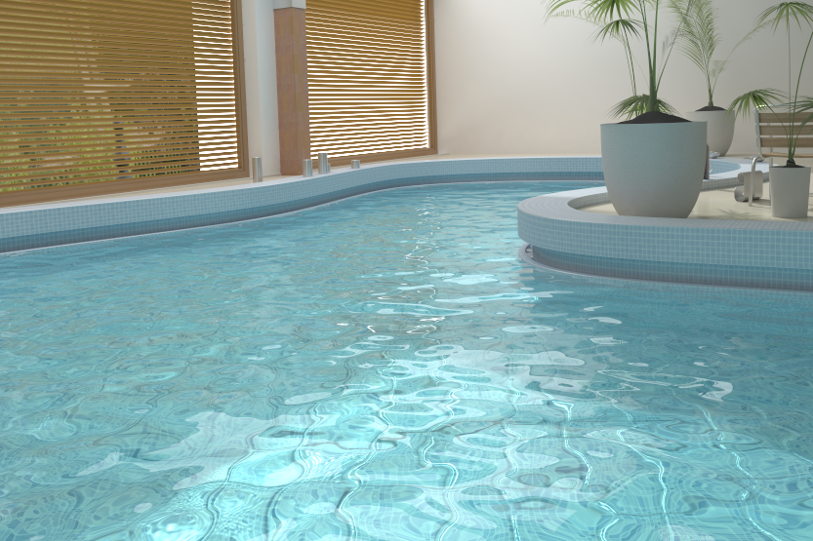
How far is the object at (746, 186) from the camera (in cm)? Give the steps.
Edges: (748, 171), (748, 201)
True size ~ 23.0 cm
Apparent size = 201 - 171 = 30 px
Focal length ~ 870 px
Distance from the camera = focal length * true size / apparent size = 870 * 23.0 / 30 = 667.0 cm
